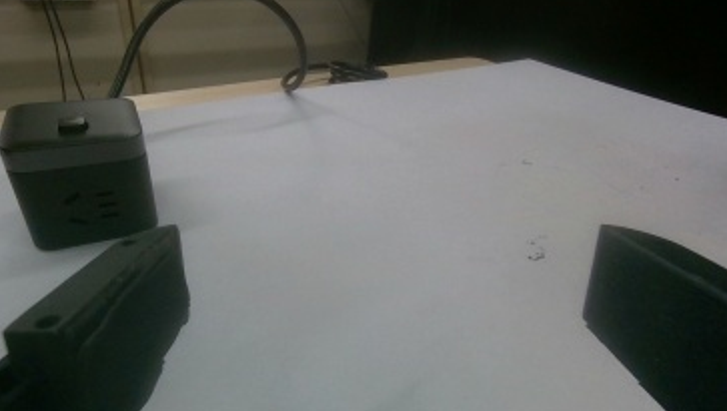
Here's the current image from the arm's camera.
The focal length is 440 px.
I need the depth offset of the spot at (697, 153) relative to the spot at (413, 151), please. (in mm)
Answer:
Approximately 64 mm.
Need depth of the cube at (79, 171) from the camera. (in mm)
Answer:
Approximately 199 mm.
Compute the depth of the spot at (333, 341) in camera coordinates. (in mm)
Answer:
Approximately 186 mm.
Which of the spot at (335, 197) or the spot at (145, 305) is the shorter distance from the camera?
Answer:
The spot at (145, 305).
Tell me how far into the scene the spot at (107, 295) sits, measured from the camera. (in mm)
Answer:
Approximately 63 mm.
